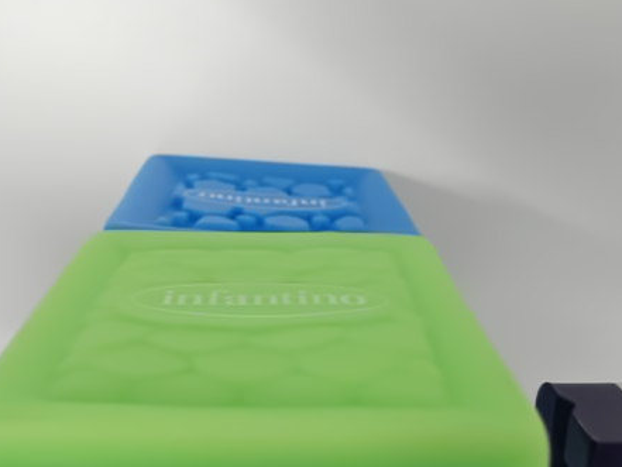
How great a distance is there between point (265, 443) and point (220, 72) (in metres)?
0.109

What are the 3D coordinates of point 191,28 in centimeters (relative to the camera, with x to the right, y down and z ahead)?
(-2.6, -4.5, 15.3)

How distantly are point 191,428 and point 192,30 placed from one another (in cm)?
11.0

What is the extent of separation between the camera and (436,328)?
8.5 cm

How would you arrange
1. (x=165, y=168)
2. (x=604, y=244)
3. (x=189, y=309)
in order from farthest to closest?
(x=604, y=244), (x=165, y=168), (x=189, y=309)

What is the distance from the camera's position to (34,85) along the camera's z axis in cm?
15.5

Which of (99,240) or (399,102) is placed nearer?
(99,240)

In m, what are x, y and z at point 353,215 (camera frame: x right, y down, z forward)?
(0.008, -0.003, 0.132)

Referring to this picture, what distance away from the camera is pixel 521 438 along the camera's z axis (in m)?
0.067

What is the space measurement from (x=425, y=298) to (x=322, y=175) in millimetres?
71

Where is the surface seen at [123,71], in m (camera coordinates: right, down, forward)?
(-0.041, -0.036, 0.155)

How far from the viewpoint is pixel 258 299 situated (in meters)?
0.086

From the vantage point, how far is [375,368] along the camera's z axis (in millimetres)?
76

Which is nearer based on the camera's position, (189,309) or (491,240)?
(189,309)

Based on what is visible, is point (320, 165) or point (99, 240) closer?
point (99, 240)

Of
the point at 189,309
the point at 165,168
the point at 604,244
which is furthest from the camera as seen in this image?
the point at 604,244

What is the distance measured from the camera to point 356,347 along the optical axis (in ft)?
0.260

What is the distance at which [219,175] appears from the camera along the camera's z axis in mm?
152

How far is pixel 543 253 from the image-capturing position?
0.173m

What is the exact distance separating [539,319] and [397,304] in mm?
101

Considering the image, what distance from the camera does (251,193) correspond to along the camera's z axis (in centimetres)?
14.1

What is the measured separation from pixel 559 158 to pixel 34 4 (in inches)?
4.77

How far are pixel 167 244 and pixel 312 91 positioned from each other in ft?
0.225
